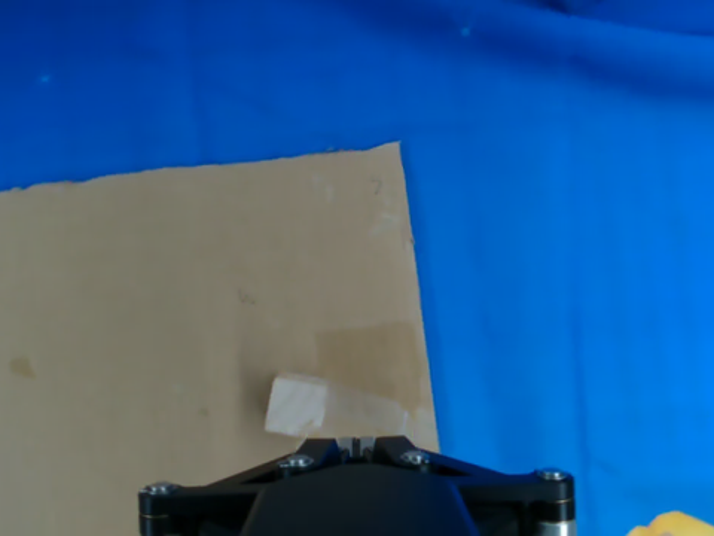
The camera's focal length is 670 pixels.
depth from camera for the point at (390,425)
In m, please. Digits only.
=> 0.405
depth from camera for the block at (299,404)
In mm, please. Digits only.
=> 373
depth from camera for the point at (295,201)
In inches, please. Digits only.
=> 16.2
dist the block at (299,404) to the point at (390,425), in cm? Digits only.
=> 6.4
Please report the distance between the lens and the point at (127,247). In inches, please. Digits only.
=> 16.1
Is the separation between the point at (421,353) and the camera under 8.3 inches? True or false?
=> False.
